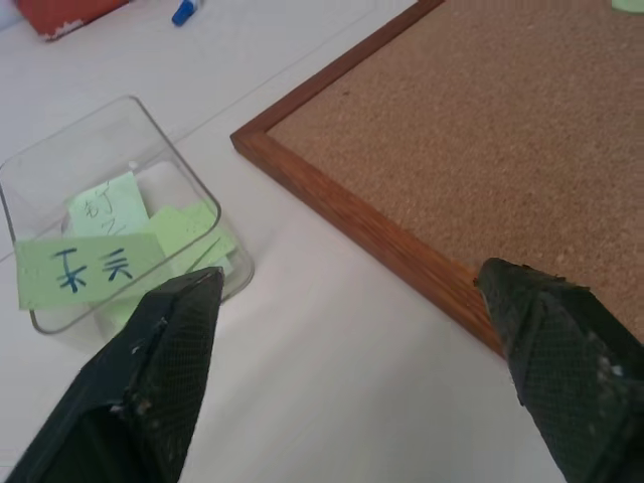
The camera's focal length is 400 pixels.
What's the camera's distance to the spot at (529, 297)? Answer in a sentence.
The z-distance from the camera to the spot at (529, 297) is 0.078m.
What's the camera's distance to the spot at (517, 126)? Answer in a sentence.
The z-distance from the camera to the spot at (517, 126) is 0.241m.
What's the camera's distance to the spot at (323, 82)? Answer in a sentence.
The z-distance from the camera to the spot at (323, 82) is 0.302m.
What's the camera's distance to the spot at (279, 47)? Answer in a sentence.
The z-distance from the camera to the spot at (279, 47) is 0.355m.
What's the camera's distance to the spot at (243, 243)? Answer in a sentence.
The z-distance from the camera to the spot at (243, 243) is 0.243m.
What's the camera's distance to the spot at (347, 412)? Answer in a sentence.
The z-distance from the camera to the spot at (347, 412) is 0.178m.
